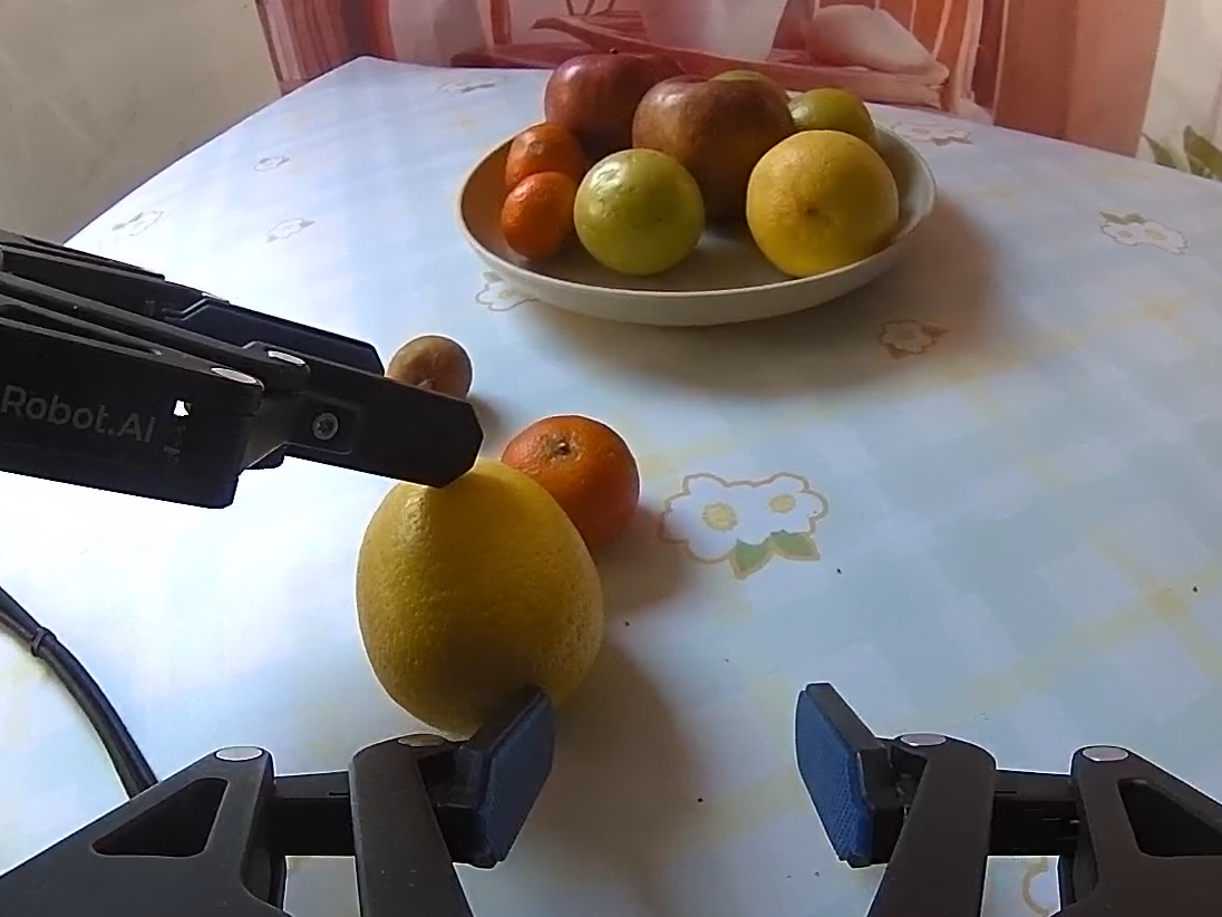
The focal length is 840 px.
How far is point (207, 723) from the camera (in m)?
0.191
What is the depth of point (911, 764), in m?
0.092
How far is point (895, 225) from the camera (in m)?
0.285
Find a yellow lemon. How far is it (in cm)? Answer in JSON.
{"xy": [477, 580], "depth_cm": 13.4}
